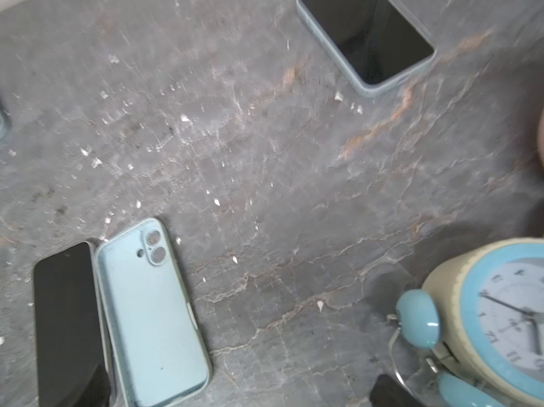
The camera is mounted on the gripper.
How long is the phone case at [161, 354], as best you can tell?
6.0 in
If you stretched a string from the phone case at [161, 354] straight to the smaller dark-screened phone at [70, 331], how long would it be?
3.6 in
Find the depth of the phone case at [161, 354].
8.9 in
